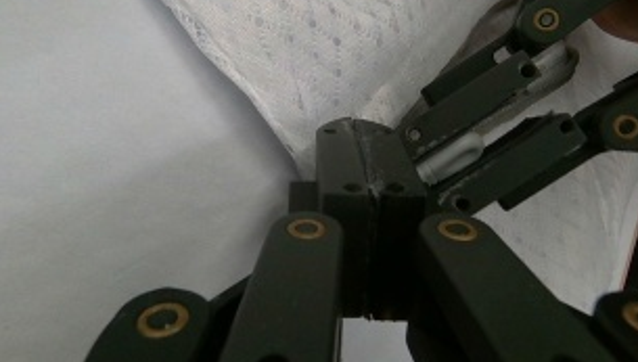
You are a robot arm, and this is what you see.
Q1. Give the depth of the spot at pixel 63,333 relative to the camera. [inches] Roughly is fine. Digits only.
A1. 3

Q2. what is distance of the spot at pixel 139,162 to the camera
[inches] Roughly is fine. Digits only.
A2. 4

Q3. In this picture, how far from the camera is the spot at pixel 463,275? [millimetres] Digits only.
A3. 62

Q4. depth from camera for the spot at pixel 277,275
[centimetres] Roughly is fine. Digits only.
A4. 6

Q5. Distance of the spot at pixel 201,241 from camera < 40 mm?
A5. no

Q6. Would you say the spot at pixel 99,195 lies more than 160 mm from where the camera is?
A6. no

